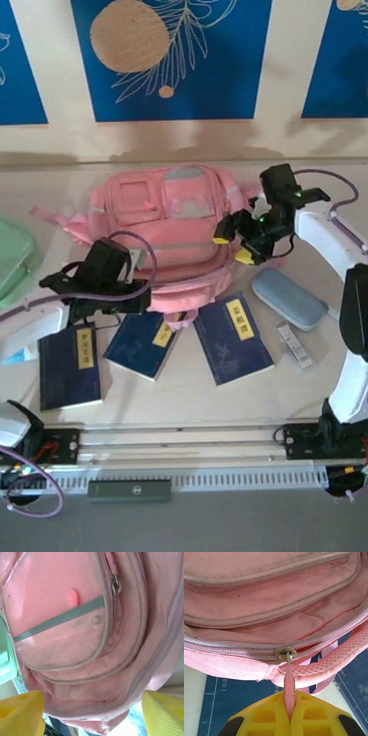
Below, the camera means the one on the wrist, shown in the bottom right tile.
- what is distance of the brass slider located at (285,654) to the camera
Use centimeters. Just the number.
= 9.8
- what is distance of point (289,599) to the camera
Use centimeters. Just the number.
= 13.7
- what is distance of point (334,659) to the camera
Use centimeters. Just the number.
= 11.1
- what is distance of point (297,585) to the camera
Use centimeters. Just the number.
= 14.1
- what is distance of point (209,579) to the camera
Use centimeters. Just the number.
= 11.7
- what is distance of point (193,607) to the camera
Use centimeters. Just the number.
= 11.8
